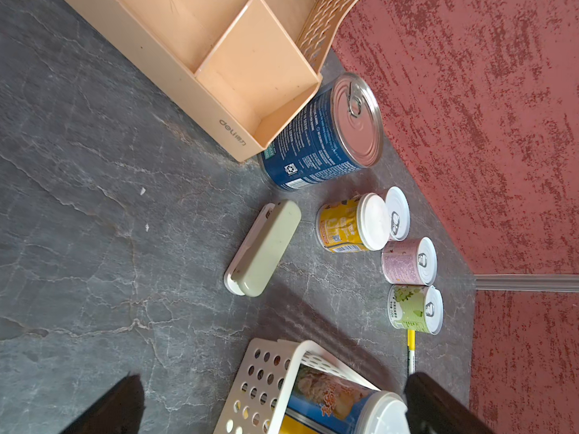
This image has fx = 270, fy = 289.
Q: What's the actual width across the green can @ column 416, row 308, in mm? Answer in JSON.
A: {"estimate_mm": 93}
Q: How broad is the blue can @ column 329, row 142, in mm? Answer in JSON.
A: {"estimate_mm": 77}
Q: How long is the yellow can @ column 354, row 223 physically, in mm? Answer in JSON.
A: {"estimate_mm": 92}
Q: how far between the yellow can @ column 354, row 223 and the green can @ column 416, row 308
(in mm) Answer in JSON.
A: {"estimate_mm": 216}
